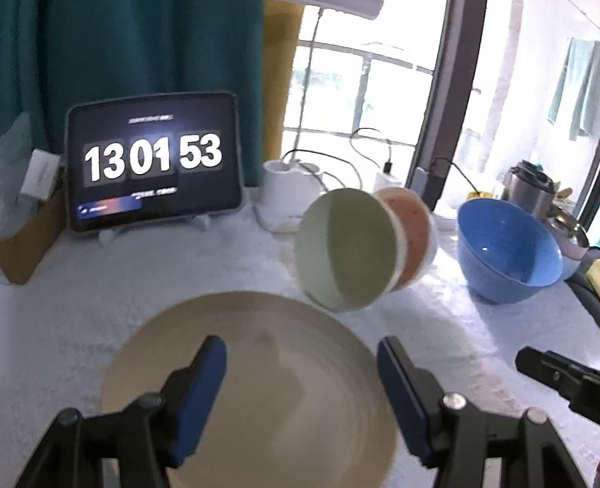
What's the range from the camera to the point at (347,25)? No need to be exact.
60 inches
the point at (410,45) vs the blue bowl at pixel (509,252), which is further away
the point at (410,45)
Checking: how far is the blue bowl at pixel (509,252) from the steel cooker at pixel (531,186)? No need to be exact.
4 inches
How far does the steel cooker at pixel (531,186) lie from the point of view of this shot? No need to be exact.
13 inches
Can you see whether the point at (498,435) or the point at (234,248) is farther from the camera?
the point at (234,248)
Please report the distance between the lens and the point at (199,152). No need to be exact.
15 inches
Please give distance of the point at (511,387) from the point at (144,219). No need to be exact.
18 inches
